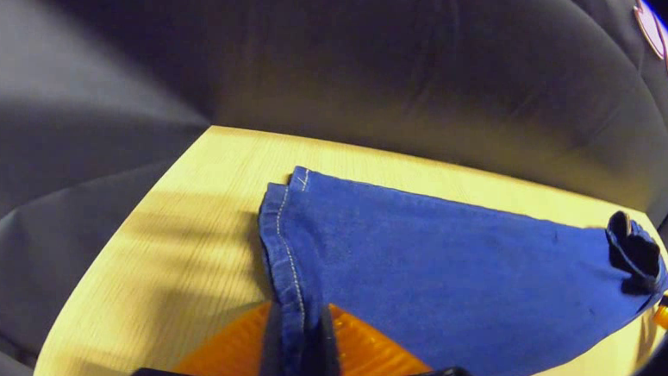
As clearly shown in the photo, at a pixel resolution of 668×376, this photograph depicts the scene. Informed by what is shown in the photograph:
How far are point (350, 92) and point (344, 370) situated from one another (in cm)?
24.8

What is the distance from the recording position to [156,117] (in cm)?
26.0

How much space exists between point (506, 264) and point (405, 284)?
0.104 metres

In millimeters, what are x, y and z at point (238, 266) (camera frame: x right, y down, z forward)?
(-64, 60, 171)

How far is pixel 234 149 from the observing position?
280 mm

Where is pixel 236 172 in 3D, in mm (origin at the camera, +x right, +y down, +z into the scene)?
(-93, -18, 252)

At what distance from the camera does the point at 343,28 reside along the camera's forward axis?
0.621ft

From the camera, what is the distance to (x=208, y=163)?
10.07 inches

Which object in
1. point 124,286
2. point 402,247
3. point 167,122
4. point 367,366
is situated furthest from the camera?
point 167,122

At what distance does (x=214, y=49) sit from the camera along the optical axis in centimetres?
20.4

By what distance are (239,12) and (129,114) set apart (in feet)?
0.595

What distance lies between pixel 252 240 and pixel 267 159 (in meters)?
0.115

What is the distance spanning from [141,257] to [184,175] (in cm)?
10.8

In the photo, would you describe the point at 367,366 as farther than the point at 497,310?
No

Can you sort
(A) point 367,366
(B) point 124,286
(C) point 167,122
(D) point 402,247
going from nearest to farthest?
(A) point 367,366 → (B) point 124,286 → (D) point 402,247 → (C) point 167,122

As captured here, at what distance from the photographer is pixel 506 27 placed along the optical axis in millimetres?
161

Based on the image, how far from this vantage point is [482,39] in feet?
0.586

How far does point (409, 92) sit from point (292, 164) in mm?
142

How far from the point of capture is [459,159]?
320 mm

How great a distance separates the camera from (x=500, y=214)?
0.819 ft

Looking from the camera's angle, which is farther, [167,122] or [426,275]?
[167,122]

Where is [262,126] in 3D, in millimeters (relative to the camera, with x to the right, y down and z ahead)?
(-81, -81, 301)

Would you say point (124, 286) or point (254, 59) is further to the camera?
point (254, 59)
